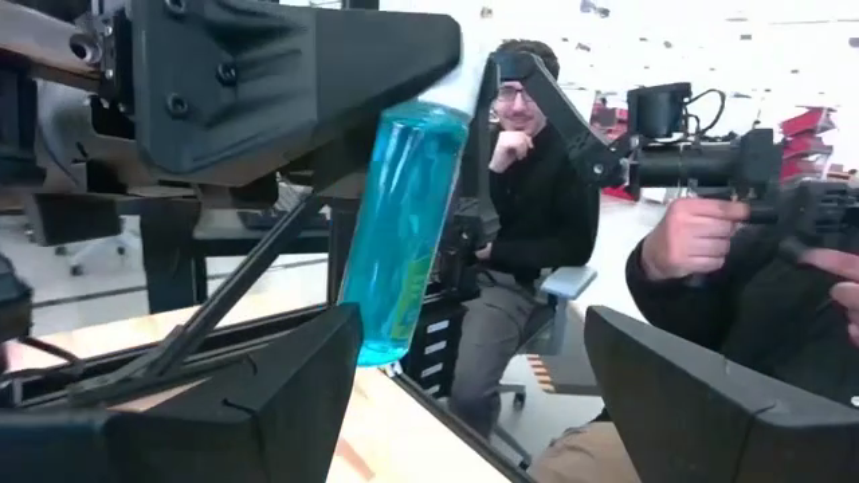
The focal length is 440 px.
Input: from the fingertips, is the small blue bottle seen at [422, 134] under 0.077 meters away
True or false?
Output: true
